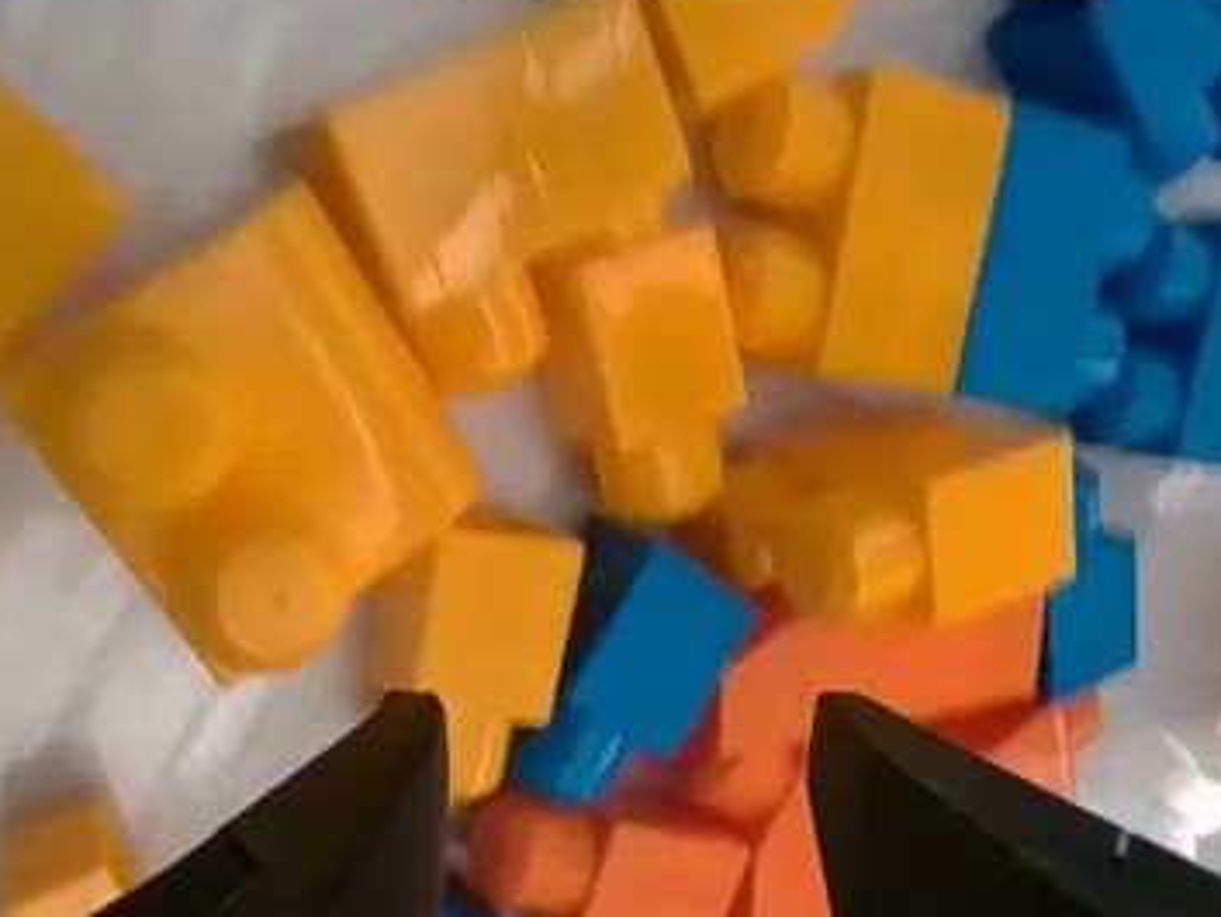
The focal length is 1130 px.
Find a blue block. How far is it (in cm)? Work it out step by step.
Pixel: (665, 621)
Edge pixels: (596, 800), (680, 551)
Size in the image = sqrt((680 - 596)^2 + (800 - 551)^2) = 263 px
Real size ≈ 5.7 cm
Depth = focal length * real size / size in the image = 1130 * 5.7 / 263 = 24.5 cm
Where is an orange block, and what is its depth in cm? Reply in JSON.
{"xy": [627, 877], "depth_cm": 24.6}
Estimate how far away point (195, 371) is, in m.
0.16
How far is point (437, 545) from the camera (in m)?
0.21
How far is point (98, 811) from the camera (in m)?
0.22
